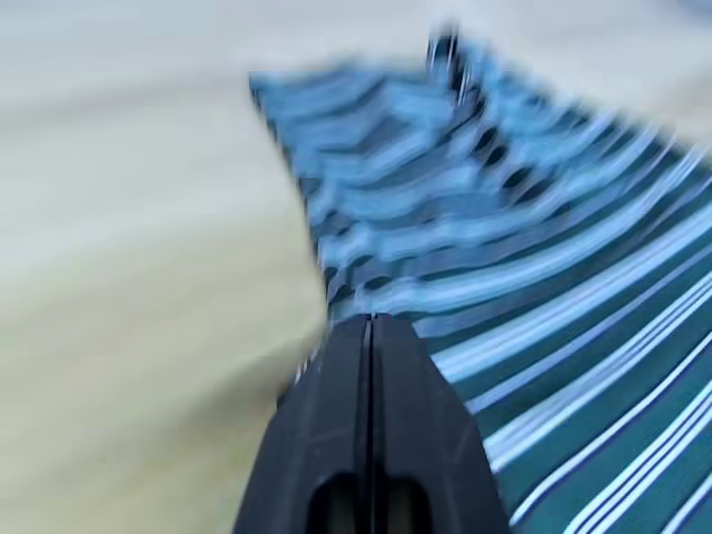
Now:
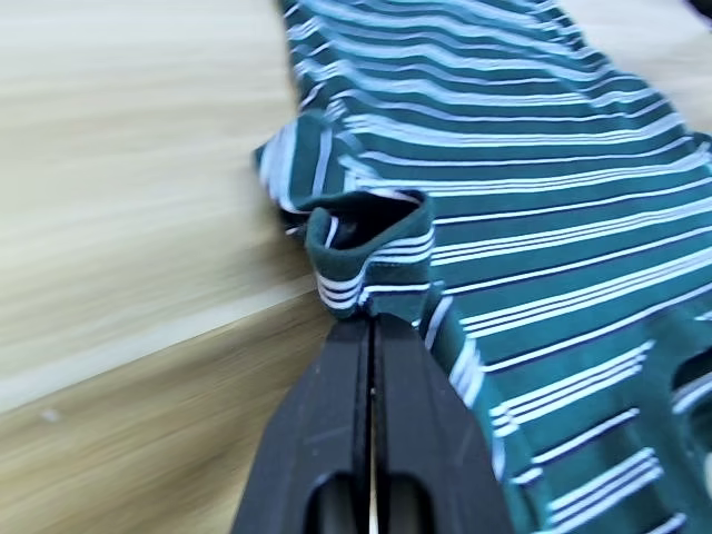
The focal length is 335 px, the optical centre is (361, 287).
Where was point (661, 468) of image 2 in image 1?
out of view
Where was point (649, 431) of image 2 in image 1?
out of view
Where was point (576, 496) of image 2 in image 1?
out of view
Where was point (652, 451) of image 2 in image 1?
out of view
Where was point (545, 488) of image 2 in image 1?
out of view
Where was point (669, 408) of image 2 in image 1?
out of view
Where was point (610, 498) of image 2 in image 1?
out of view
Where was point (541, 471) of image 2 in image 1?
out of view
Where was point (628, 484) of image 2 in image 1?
out of view
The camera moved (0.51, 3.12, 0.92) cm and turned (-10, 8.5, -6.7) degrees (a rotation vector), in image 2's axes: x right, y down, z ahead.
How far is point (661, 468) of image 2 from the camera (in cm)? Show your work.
Match in image 1: out of view, so can't triangulate
Depth ≈ 13.1 cm
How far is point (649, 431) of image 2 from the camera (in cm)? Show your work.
Match in image 1: out of view, so can't triangulate
Depth ≈ 13.7 cm
